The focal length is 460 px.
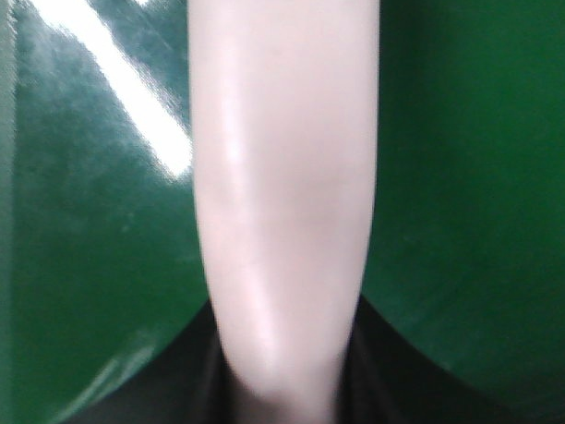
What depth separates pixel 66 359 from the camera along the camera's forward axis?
0.231 m

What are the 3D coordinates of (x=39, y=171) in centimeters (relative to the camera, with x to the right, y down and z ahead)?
(-11.6, -1.9, 21.7)

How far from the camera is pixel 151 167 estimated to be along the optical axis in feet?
0.707

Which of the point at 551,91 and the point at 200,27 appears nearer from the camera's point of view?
the point at 200,27

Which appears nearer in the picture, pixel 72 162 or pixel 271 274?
pixel 271 274

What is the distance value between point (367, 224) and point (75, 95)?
0.172 meters

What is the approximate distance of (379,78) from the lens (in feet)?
0.679

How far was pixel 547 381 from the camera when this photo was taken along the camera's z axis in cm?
22.7

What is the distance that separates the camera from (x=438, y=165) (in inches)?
8.38

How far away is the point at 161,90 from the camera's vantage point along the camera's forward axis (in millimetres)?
210

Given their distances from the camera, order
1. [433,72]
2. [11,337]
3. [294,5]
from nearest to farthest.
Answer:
1. [294,5]
2. [433,72]
3. [11,337]

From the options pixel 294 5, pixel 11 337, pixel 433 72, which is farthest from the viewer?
pixel 11 337

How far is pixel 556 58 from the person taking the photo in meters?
0.205

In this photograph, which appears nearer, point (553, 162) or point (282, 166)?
point (282, 166)

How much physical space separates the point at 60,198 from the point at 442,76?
0.615ft

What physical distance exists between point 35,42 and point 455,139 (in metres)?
0.199

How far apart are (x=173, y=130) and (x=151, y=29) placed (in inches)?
1.83

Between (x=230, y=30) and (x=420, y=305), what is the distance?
17.9 centimetres

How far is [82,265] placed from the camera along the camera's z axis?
0.223 metres

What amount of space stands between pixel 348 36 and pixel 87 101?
16.6 cm

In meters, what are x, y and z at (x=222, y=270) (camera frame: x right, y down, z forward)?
(-0.012, 0.012, 0.091)

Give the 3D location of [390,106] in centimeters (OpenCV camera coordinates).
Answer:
(5.0, -4.9, 21.0)

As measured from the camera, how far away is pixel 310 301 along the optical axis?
89mm
